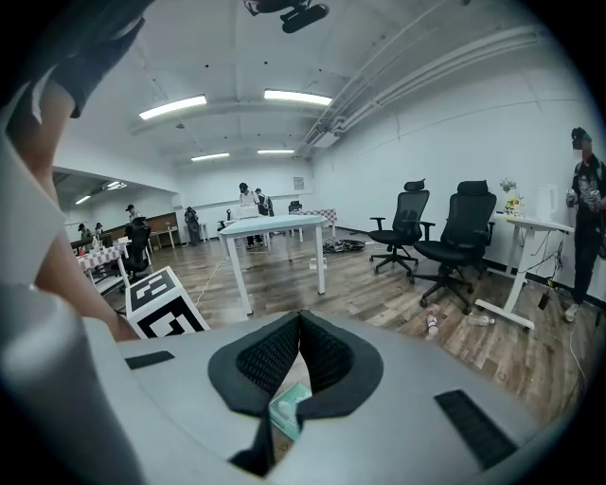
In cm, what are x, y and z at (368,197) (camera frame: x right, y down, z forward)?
(158.5, -100.4, 317.6)

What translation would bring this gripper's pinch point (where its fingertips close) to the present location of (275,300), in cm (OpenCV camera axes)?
(-25.4, 53.0, 117.8)

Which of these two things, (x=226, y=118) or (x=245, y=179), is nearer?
(x=226, y=118)

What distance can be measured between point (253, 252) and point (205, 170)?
4068 millimetres

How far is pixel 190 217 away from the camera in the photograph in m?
4.063

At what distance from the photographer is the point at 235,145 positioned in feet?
12.767

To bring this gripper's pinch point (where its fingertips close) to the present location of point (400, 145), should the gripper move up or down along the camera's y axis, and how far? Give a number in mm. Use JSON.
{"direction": "up", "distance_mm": 1817}

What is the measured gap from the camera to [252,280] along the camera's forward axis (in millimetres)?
1710

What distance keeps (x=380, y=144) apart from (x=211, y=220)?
5.760 meters

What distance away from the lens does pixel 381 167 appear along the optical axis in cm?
265.3

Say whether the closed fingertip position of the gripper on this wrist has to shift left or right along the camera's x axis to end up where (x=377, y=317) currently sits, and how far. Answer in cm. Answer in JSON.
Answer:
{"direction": "right", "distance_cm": 56.0}

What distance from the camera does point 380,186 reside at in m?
2.792

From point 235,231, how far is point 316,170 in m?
5.271

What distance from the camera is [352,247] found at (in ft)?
7.868

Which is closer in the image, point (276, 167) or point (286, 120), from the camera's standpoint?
point (286, 120)

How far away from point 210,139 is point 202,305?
15.255 ft

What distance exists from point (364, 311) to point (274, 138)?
5.147 metres

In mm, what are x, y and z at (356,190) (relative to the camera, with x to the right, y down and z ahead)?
(1419, -1278, 3530)

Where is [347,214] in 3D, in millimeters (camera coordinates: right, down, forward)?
(1316, -736, 4095)

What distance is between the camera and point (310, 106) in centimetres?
262.4

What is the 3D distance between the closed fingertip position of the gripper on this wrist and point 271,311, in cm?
120.2

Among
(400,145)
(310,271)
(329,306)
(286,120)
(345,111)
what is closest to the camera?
(329,306)

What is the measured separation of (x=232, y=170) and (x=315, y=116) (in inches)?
137.84

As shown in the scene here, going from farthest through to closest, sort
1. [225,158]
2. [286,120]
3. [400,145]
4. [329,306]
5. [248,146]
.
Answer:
[225,158]
[248,146]
[286,120]
[400,145]
[329,306]

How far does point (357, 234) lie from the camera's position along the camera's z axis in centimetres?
361.3

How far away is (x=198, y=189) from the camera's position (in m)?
4.465

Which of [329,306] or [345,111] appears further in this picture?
[345,111]
